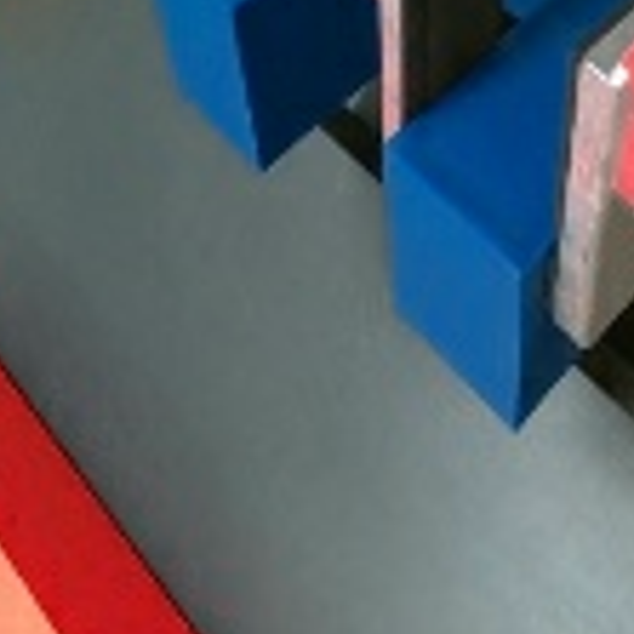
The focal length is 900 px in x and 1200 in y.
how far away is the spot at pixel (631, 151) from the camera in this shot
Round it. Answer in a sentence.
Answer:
I'd estimate 5 inches.
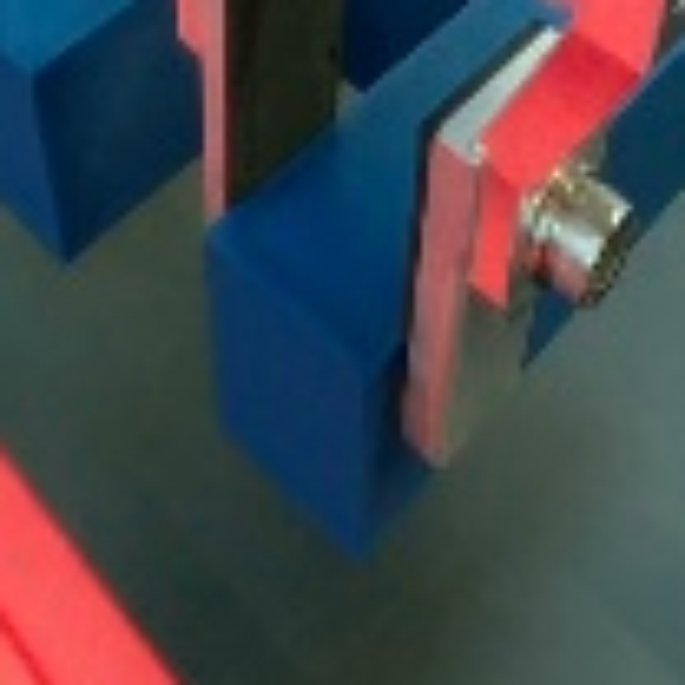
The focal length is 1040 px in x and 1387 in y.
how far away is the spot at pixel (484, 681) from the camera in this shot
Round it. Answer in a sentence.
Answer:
I'd estimate 8 inches.
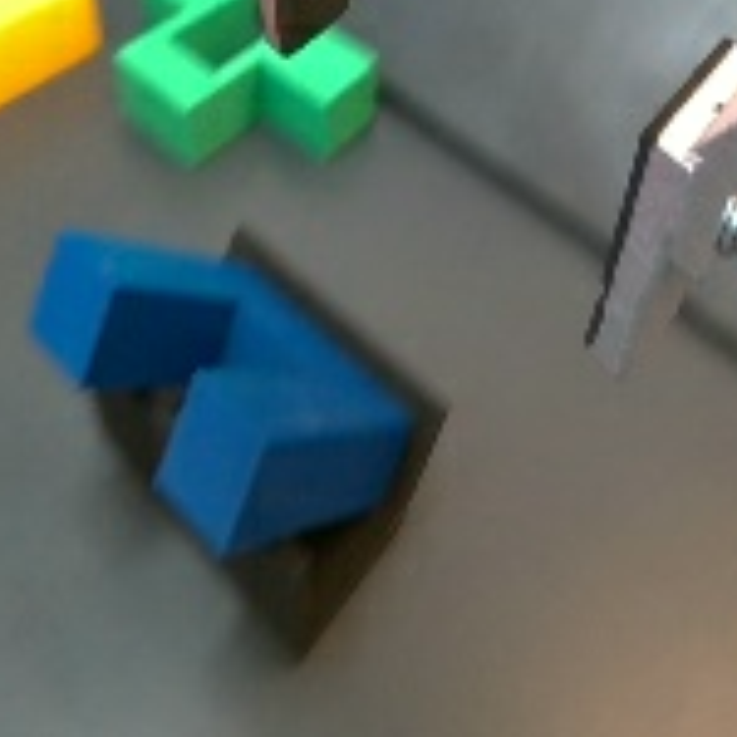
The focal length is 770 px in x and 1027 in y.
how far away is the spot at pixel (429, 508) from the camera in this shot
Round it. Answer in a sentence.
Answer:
I'd estimate 13 inches.
